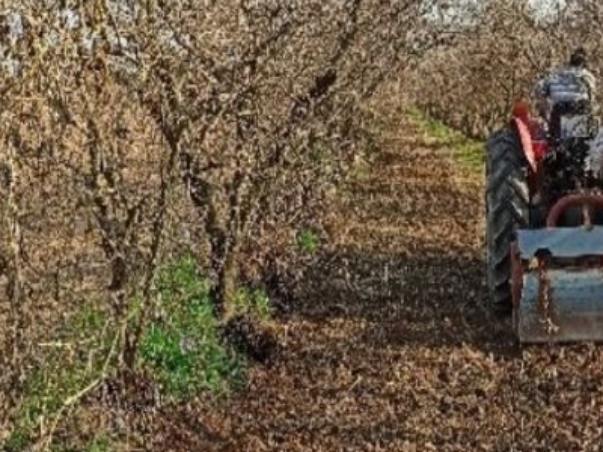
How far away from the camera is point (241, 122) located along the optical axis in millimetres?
7518

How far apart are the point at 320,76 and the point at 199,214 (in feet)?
6.10

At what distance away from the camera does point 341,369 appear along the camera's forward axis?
24.6ft

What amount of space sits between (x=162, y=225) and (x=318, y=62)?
3300 millimetres

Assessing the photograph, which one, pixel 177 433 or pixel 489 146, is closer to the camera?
pixel 177 433

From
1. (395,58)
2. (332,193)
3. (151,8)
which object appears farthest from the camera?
(332,193)

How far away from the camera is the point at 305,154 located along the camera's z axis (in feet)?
31.4

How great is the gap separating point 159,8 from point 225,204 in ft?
7.17

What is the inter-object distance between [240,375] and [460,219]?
725 centimetres

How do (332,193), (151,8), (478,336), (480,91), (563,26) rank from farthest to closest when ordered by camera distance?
(480,91) → (563,26) → (332,193) → (478,336) → (151,8)

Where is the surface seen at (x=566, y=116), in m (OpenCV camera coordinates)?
(2.08, -0.86, 9.39)

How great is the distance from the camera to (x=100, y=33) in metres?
4.89

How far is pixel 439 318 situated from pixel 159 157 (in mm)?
3225

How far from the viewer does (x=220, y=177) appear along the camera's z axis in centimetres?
758

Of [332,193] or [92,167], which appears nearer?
[92,167]

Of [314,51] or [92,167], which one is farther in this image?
[314,51]

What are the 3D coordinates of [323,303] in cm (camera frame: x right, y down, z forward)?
(17, 61, 949)

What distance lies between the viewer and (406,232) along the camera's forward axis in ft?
43.5

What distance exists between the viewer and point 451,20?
53.6 ft

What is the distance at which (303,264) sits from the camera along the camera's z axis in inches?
427

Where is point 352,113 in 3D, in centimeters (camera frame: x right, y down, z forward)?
(60, -134, 1437)

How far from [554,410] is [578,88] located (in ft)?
12.0

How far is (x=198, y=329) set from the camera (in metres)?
7.51
